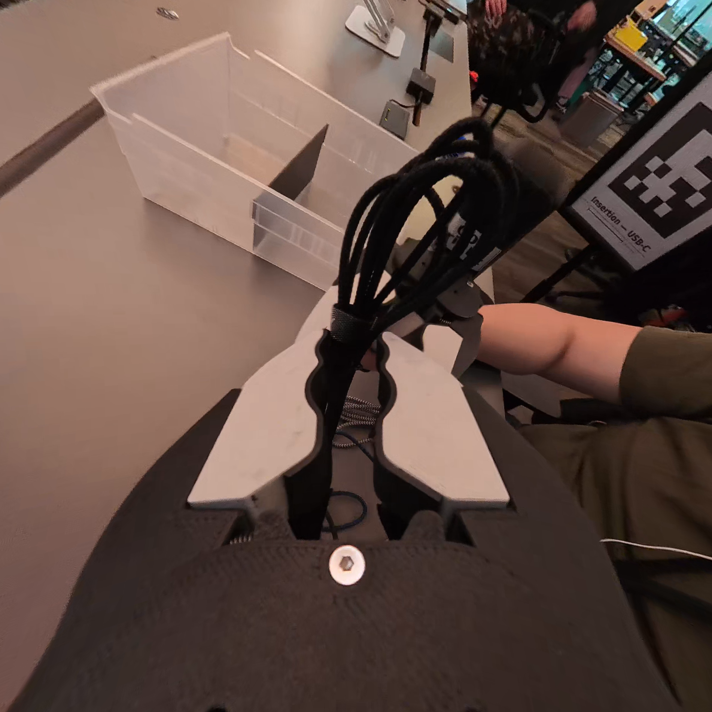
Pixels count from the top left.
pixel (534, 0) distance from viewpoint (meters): 1.346
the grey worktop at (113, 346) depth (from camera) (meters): 0.263
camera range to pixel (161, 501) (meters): 0.063
